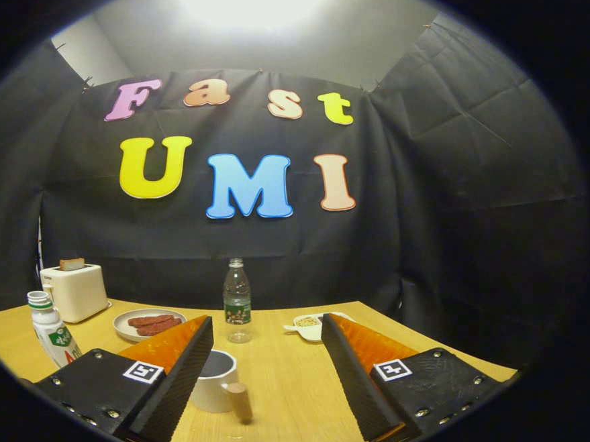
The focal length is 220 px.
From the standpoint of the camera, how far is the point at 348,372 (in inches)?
3.17

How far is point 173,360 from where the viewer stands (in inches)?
2.81

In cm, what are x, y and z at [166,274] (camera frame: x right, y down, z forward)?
(-47.1, 22.6, 69.3)

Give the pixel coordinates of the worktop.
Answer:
[298, 398]

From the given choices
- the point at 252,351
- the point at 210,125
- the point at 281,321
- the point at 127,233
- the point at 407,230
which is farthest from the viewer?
the point at 407,230

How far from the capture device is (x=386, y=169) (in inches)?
40.13

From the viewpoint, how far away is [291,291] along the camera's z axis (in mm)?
842

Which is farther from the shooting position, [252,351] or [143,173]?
[143,173]

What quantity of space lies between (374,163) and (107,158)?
1.255 m

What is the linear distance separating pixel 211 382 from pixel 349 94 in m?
1.512

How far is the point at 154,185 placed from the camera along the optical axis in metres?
0.723

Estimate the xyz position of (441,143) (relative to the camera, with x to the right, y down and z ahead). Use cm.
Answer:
(66.2, -39.9, 76.4)

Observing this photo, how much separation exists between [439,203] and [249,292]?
862 mm

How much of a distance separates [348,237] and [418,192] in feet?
1.401

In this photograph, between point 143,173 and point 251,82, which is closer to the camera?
point 143,173

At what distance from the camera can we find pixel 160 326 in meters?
0.410

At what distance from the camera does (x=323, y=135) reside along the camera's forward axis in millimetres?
999

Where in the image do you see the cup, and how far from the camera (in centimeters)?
(215, 381), 16.9 centimeters

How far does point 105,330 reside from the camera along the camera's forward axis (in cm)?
30.6

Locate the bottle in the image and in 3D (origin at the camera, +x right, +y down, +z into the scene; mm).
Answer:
[237, 300], at (-122, 199, 436)
